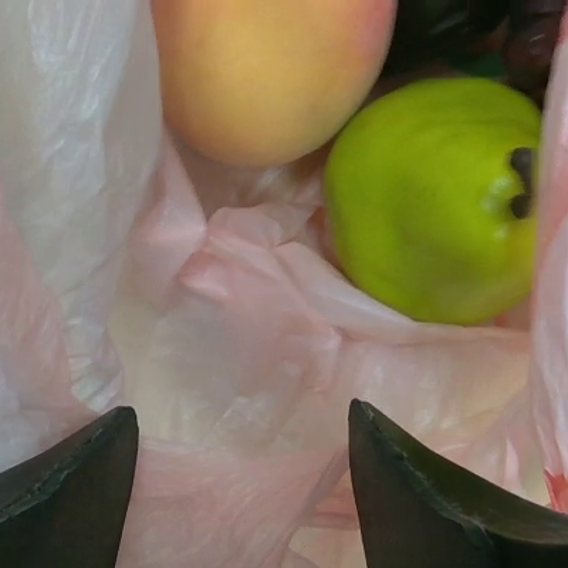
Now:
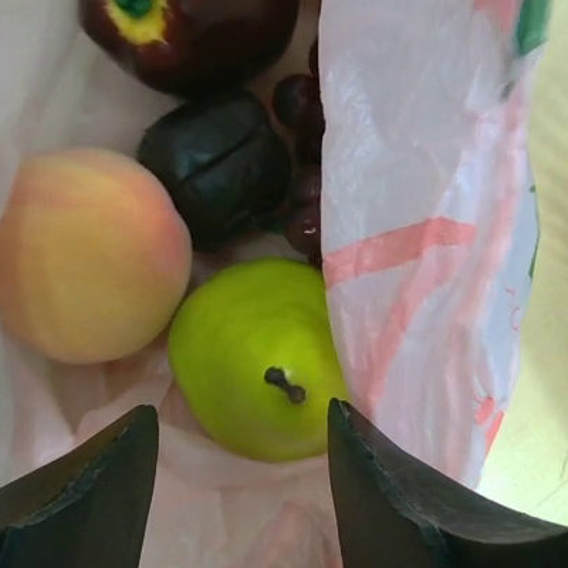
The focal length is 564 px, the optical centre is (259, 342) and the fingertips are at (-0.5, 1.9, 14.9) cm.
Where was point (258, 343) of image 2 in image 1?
[463, 151]
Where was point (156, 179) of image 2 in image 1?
out of view
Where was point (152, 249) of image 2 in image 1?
[359, 8]
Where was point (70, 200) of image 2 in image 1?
out of view
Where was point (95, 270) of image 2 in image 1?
[287, 17]
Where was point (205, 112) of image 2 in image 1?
out of view
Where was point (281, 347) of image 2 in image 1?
[496, 155]
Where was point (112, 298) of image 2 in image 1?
[296, 65]
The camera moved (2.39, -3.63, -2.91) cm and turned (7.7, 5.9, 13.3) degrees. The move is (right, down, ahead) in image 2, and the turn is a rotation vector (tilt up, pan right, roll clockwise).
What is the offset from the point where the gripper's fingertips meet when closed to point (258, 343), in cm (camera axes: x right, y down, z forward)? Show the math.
In image 1: (463, 151)
Lens distortion: small
Without the rotation = (463, 151) rotated by (-7.7, -5.9, -13.3) degrees = (356, 204)
Disparity in y = 204 - 343 = -139 px
Pixels from centre = 204 - 342 = -138 px
Depth = (focal length × move down - pixels from centre × move ahead) / disparity = (564 × (-3.63) - (-138) × (-2.91)) / (-139) = (-2047.32 - 401.58) / (-139) = -2448.9 / (-139) = 17.6 cm
Right of the camera = (x - centre x) × depth / focal length = (258 - 259) × 17.6 / 564 = 0.0 cm
Down from the camera = (y - centre y) × depth / focal length = (343 - 342) × 17.6 / 564 = 0.0 cm
From the fingertips = (right, down, depth) - fingertips = (0.0, 0.0, 17.6) - (-0.5, 1.9, 14.9) = (0.5, -1.9, 2.7) cm
Between the fingers? no
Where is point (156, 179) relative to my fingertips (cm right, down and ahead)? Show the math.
In image 1: out of view, so can't triangulate
Estimated depth ≈ 20.3 cm
Right of the camera = (x - centre x) × depth / focal length = (156 - 259) × 20.3 / 564 = -3.7 cm
Down from the camera = (y - centre y) × depth / focal length = (179 - 342) × 20.3 / 564 = -5.9 cm
From the fingertips = (right, down, depth) - fingertips = (-3.7, -5.9, 20.3) - (-0.5, 1.9, 14.9) = (-3.2, -7.8, 5.4) cm
Between the fingers? no
